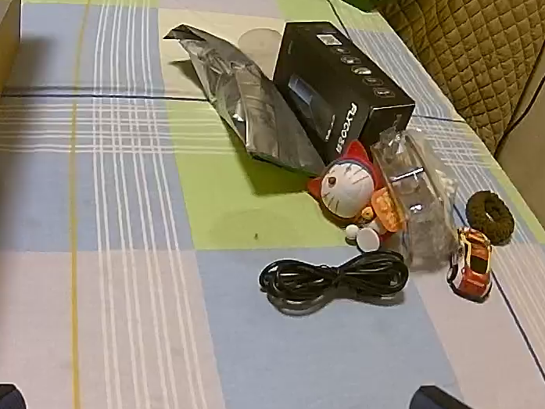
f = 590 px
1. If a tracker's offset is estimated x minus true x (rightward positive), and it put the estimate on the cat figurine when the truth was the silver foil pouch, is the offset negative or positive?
positive
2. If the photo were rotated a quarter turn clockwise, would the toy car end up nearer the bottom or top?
bottom
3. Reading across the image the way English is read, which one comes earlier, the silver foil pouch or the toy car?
the silver foil pouch
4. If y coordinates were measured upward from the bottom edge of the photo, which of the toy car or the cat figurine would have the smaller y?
the toy car
